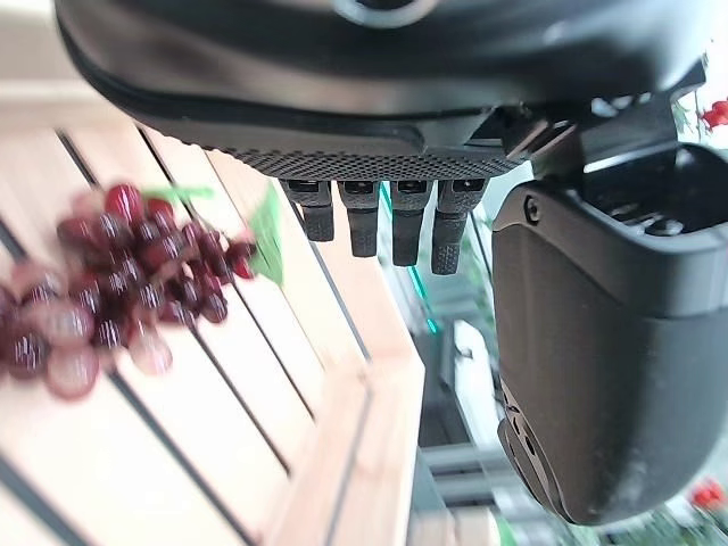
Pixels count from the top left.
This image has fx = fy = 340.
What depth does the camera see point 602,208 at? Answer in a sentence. That's 6.4 centimeters.
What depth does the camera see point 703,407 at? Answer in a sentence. That's 6.2 centimeters.
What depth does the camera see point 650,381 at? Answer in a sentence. That's 6.1 centimeters.
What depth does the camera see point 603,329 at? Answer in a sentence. That's 6.4 centimeters.
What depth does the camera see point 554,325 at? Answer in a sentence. That's 7.6 centimeters.
